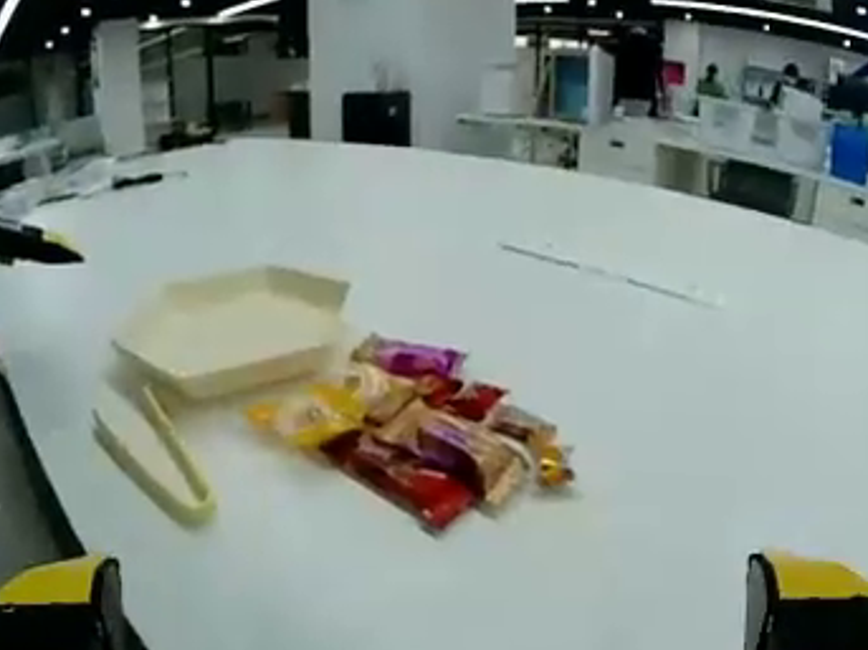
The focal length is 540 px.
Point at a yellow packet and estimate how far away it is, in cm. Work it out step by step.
Pixel: (320, 413)
Edges: (272, 432), (360, 400)
Size in pixels = √((360 − 272)² + (432 − 400)²) = 94 px
True size ≈ 6.1 cm
Distance = focal length × true size ÷ size in pixels = 540 × 6.1 ÷ 94 = 35.0 cm
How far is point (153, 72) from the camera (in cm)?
498.0
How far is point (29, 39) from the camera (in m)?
3.921
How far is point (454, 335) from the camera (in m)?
0.473
